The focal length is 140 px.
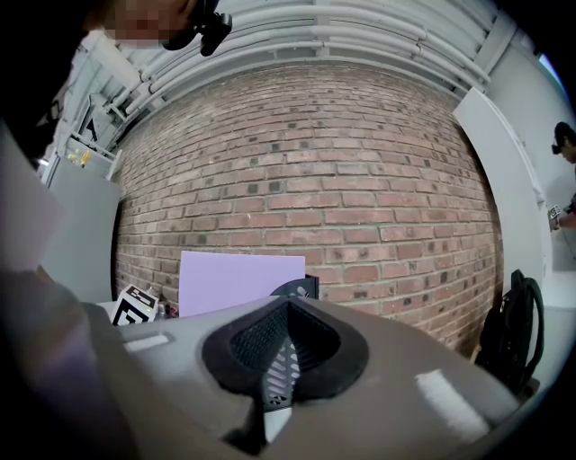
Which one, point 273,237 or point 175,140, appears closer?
point 273,237

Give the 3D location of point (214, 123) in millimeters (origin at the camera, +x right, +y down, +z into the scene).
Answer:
(-397, -574, 571)

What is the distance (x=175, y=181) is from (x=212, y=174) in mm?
243

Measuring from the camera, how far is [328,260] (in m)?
0.39

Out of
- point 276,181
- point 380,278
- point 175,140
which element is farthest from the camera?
point 175,140

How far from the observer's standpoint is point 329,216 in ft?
1.36

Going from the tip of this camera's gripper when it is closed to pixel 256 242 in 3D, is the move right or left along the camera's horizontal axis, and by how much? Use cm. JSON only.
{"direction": "left", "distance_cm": 9.7}

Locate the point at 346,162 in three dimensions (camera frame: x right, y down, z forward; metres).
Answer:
(0.212, -0.244, 0.440)

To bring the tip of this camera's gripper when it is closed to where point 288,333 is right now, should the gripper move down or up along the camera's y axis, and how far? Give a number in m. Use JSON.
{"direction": "down", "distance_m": 0.034}

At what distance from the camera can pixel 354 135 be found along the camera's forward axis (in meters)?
0.46

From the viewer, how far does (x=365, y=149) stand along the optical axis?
0.44 metres

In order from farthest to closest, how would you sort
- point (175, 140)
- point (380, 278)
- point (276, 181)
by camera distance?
point (175, 140) → point (276, 181) → point (380, 278)

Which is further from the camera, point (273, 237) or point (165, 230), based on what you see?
point (165, 230)

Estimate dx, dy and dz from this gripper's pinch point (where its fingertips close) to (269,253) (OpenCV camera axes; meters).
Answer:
(-0.051, 0.023, 0.310)

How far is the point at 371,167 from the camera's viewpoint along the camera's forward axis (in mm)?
426

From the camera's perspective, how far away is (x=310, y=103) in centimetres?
51.6

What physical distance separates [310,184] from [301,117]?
35.3 cm

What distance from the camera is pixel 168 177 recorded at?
0.55 meters

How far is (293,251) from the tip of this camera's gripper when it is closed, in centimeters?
30.5

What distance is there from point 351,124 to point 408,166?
295 mm

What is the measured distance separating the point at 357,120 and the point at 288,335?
0.75 m

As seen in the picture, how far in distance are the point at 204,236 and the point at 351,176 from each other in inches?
22.35

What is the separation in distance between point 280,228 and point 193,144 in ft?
2.20

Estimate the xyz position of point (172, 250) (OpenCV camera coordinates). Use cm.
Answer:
(-48.8, 8.7, 46.8)

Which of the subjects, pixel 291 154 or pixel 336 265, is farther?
pixel 291 154

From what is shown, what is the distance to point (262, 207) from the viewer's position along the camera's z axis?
445 millimetres

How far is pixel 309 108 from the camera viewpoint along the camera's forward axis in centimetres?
51.0
